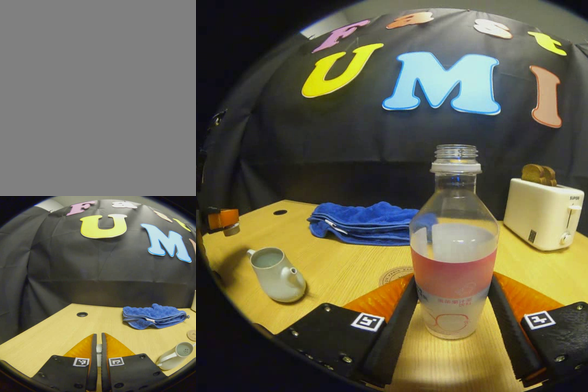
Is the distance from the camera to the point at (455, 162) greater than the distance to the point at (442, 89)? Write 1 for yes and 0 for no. 0
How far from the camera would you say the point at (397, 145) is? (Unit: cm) 51.2
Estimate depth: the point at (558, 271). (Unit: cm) 17.0
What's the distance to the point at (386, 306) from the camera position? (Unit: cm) 9.0
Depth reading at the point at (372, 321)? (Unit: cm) 6.9
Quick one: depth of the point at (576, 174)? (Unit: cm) 34.1
